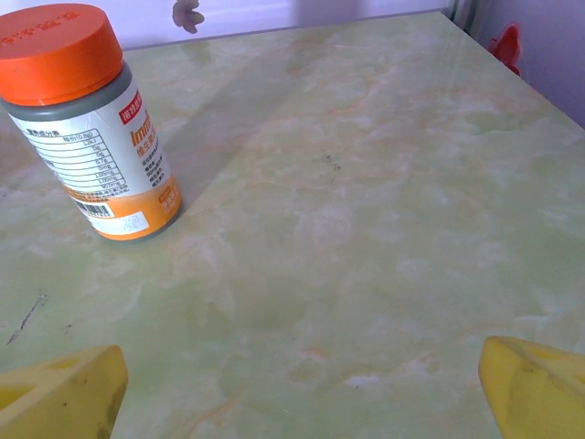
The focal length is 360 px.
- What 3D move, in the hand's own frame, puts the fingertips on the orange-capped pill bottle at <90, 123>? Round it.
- 0.09 m to the left, 0.05 m up, 0.08 m forward.
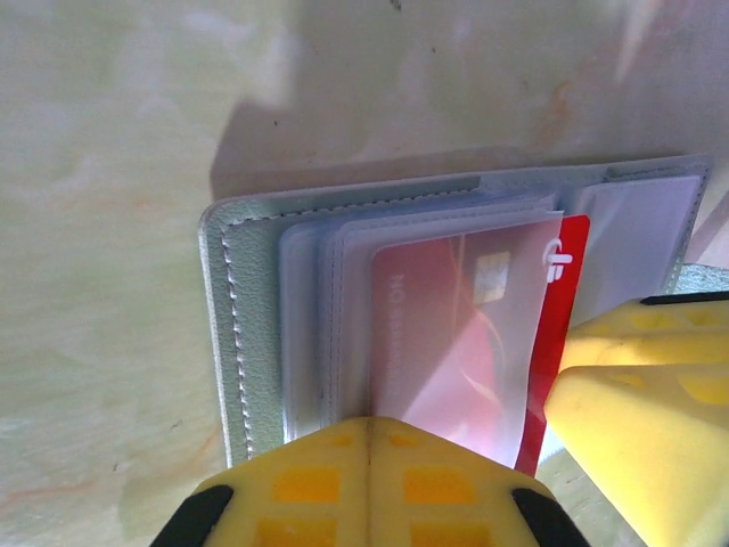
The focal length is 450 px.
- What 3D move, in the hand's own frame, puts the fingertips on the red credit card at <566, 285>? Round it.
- 0.05 m to the right, 0.02 m up, 0.03 m forward.
